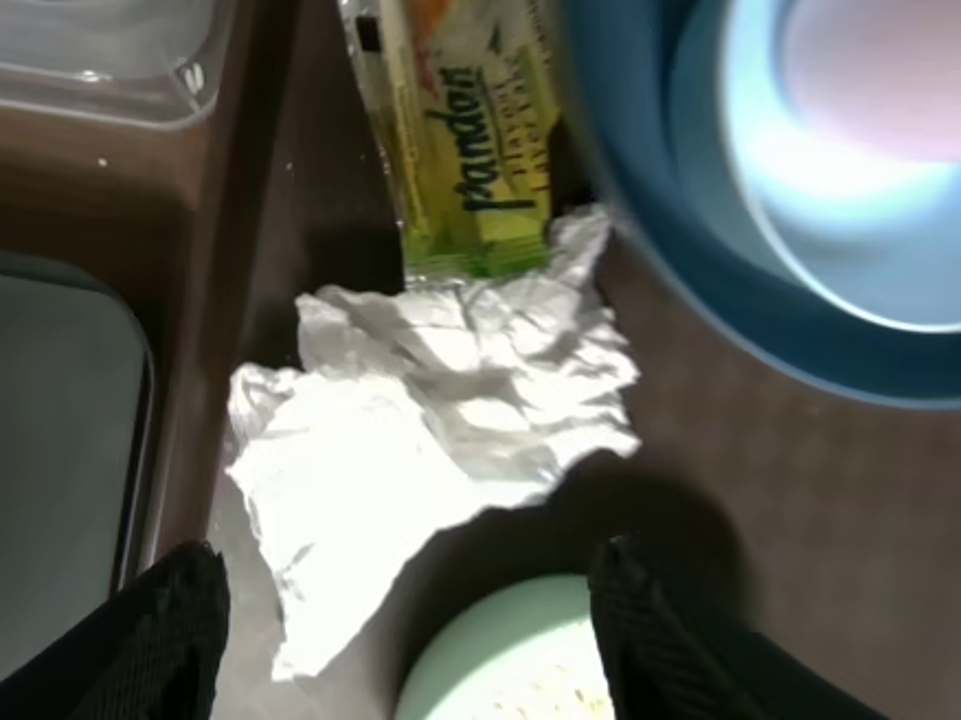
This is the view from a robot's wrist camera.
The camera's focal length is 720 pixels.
Query: Find the yellow-green wrapper. Give the pixel, then the depth in cm. If it isn't there, say "null".
Result: <450, 108>, 18.2 centimeters
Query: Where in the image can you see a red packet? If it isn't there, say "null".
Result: null
